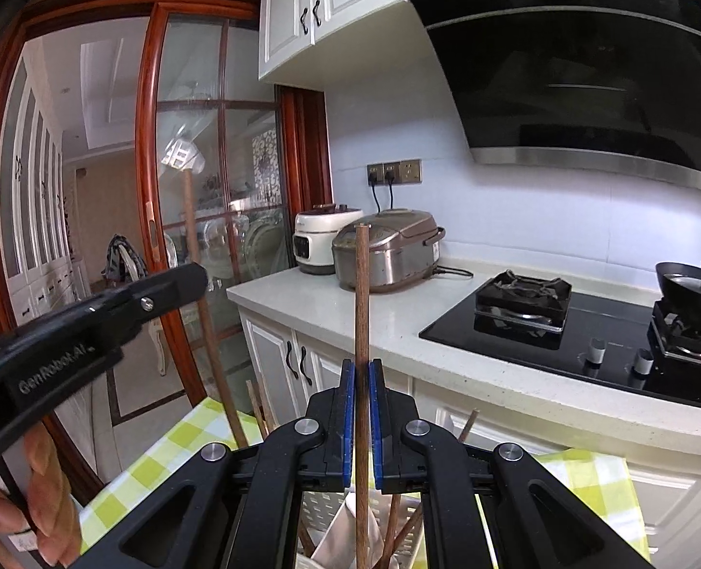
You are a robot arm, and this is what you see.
(1) Give me the depth of the spot at pixel (259,247). [centimeters] Round it. Say it as you would aloud.
Solution: One hundred thirty-three centimetres
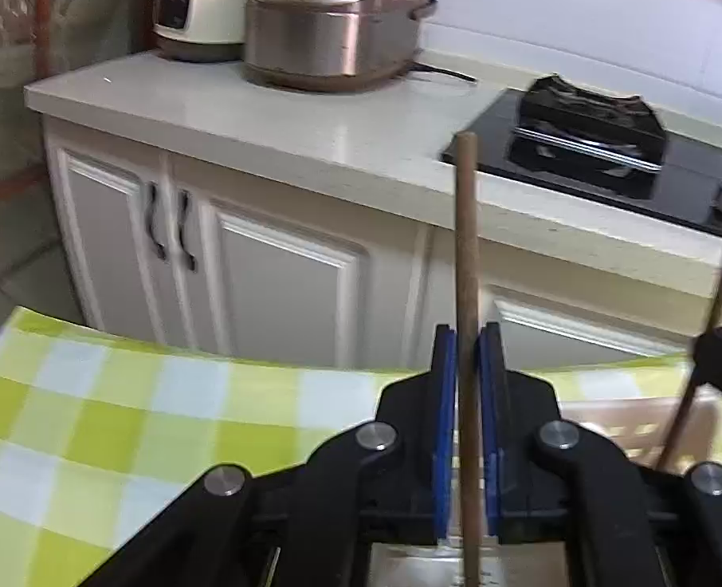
(2) Give me the depth of the spot at pixel (427,80). [centimeters] Round it. Say it as you would aloud.
Solution: Eighty-three centimetres
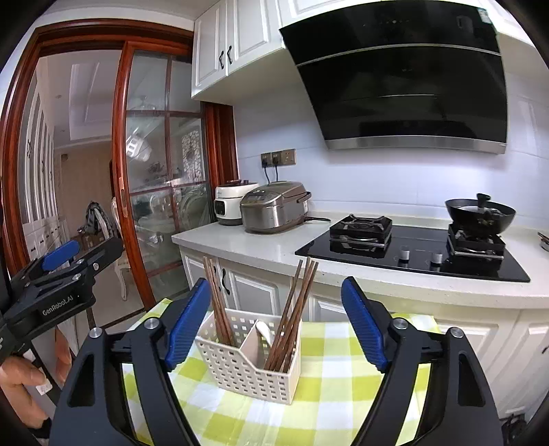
(3) Give me the depth of the spot at pixel (442,304). [centimeters] Round it. Say it as you would aloud.
Solution: Thirty-seven centimetres
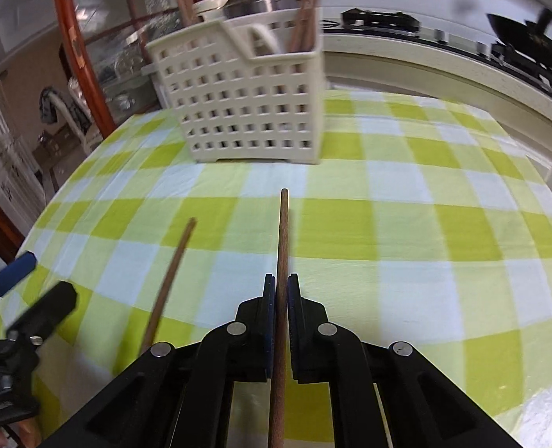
(4) Give me the depth of the spot at pixel (137,77). [centimeters] Round it. Say it as you would aloud.
Solution: One hundred forty-nine centimetres
